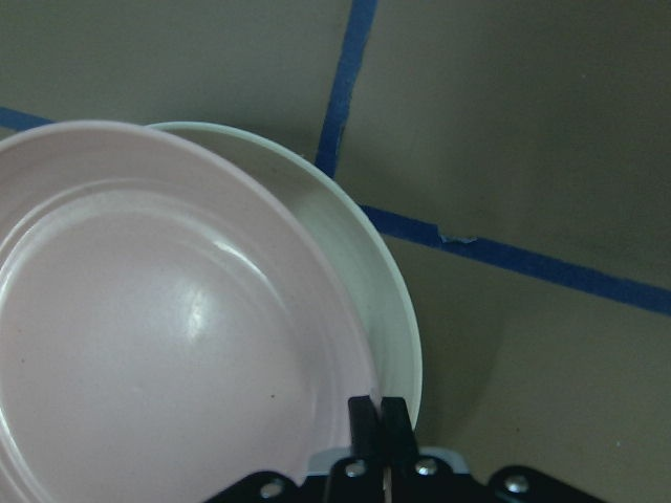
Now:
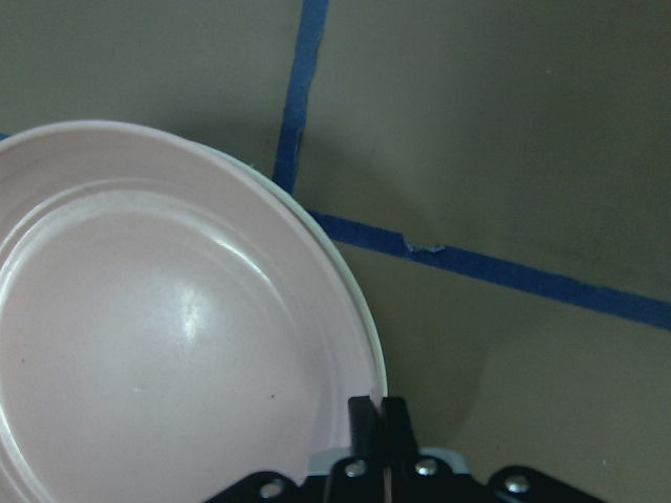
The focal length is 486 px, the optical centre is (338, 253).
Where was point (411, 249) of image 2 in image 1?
[444, 240]
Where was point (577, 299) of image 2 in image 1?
[599, 290]
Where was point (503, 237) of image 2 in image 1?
[533, 230]
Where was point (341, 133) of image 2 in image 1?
[382, 128]
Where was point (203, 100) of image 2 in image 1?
[249, 92]
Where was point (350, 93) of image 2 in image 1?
[393, 91]
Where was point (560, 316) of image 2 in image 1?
[583, 306]
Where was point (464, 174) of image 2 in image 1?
[499, 170]
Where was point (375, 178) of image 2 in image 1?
[413, 172]
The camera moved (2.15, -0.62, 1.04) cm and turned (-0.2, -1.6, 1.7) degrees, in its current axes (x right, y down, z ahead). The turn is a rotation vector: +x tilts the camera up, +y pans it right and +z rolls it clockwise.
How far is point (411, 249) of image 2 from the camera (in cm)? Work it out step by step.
In image 1: (444, 240)
Lens distortion: small
Corrected for the turn = (444, 240) rotated by (0.2, 1.6, -1.7) degrees = (458, 235)
Parallax in x = 458 - 411 = 47 px
Pixels from centre = 458 - 338 = 120 px
Depth = (focal length * move right - pixels from centre * move ahead) / parallax = (486 * 2.15 - 120 * 1.04) / 47 = (1044.9 - 124.8) / 47 = 920.1 / 47 = 19.6 cm
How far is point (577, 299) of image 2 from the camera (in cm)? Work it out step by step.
In image 1: (599, 290)
Lens distortion: small
Corrected for the turn = (599, 290) rotated by (0.2, 1.6, -1.7) degrees = (618, 281)
Parallax in x = 618 - 577 = 41 px
Pixels from centre = 618 - 338 = 280 px
Depth = (focal length * move right - pixels from centre * move ahead) / parallax = (486 * 2.15 - 280 * 1.04) / 41 = (1044.9 - 291.2) / 41 = 753.7 / 41 = 18.4 cm
